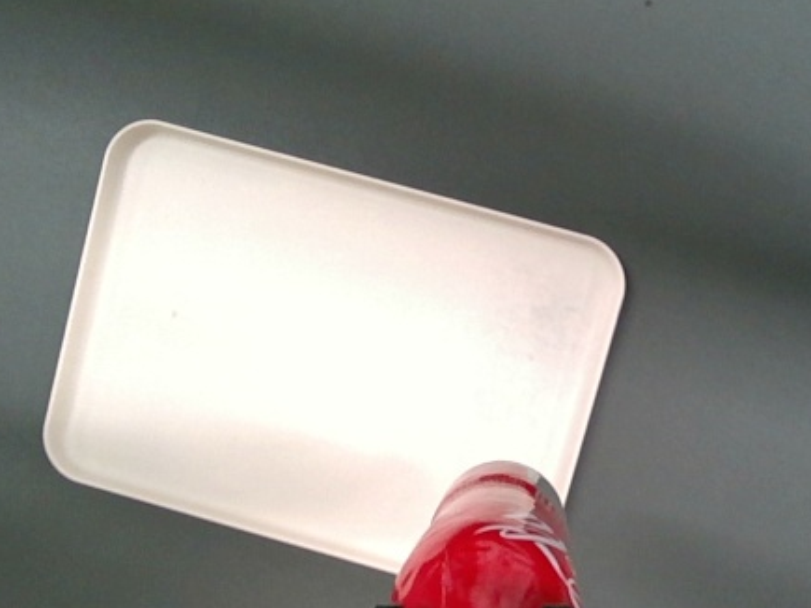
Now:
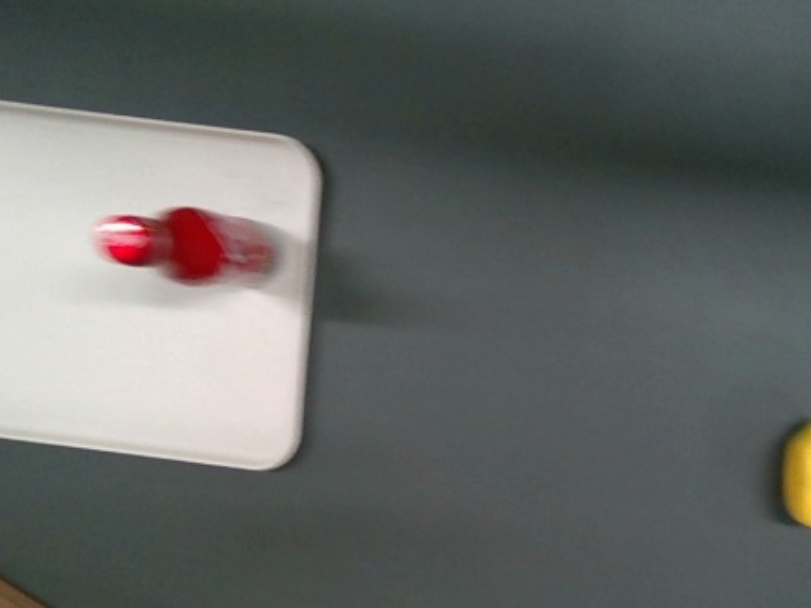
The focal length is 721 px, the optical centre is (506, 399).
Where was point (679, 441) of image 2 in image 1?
out of view
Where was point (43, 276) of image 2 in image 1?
[292, 347]
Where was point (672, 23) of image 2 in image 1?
out of view
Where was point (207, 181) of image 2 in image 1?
[497, 273]
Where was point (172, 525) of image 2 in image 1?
out of view
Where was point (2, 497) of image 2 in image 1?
[191, 582]
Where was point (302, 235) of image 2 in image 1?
[591, 348]
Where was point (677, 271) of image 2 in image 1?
out of view
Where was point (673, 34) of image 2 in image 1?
out of view
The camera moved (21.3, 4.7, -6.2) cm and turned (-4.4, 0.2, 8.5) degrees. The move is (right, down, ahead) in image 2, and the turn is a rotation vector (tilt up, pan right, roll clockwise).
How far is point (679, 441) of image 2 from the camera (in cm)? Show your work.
Match in image 1: out of view, so can't triangulate
Depth by eye ≈ 59.3 cm
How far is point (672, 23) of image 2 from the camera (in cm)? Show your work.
Match in image 1: out of view, so can't triangulate
Depth by eye ≈ 54.6 cm
